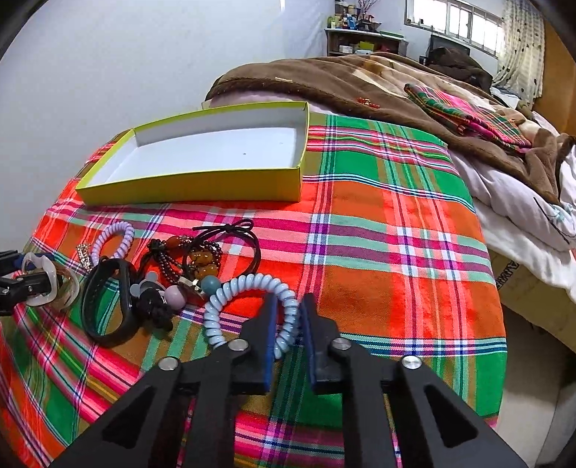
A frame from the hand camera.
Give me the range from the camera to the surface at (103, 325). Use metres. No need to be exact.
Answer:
0.12
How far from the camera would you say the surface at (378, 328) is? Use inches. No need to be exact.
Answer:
4
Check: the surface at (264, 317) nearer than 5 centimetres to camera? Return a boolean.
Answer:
false
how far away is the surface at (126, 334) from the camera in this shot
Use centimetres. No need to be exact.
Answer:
11
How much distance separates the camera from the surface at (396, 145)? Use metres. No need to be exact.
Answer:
0.24
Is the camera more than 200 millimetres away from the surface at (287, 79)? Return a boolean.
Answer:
true
